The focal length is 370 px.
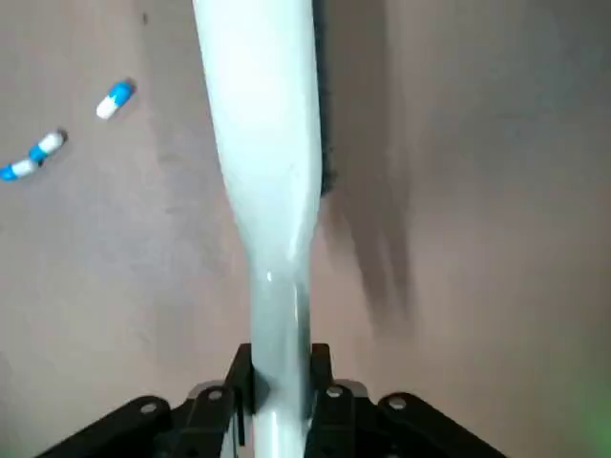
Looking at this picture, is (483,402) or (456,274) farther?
(483,402)

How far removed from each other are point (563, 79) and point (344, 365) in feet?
0.65

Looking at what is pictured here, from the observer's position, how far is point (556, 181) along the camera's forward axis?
189 millimetres

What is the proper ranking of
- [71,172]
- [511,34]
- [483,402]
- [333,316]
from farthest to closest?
[483,402] > [333,316] > [71,172] > [511,34]

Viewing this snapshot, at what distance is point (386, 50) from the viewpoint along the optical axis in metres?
0.17

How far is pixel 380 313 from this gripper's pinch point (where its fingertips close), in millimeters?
88

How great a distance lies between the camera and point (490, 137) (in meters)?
0.18

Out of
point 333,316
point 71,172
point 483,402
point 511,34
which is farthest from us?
point 483,402

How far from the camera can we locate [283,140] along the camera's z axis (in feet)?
0.40

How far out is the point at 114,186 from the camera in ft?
0.64

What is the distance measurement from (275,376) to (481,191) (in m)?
0.14

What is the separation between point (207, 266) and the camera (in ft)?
0.70

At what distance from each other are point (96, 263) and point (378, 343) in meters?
0.18

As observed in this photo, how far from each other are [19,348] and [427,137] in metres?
0.29

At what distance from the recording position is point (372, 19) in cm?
16.0

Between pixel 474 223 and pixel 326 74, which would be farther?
pixel 474 223

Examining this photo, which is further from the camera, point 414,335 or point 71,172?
point 414,335

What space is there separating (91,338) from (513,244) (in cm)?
26.5

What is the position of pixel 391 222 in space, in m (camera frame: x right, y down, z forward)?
(0.046, -0.004, 0.200)

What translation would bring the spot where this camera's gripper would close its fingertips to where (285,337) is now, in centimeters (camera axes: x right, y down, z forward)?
(0.1, -1.7, -2.7)

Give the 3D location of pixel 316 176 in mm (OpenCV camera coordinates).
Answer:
(3, -19, 132)

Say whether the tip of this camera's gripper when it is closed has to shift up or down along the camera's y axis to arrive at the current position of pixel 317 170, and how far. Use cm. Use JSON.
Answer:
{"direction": "up", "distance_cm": 7.6}

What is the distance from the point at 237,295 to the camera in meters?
0.22

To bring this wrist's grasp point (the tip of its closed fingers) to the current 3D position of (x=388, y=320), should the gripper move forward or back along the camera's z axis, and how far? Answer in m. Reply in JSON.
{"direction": "forward", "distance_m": 0.072}

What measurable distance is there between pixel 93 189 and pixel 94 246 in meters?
0.04

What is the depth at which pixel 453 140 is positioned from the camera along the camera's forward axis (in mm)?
181

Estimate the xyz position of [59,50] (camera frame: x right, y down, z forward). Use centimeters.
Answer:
(-11.4, -8.3, 16.9)
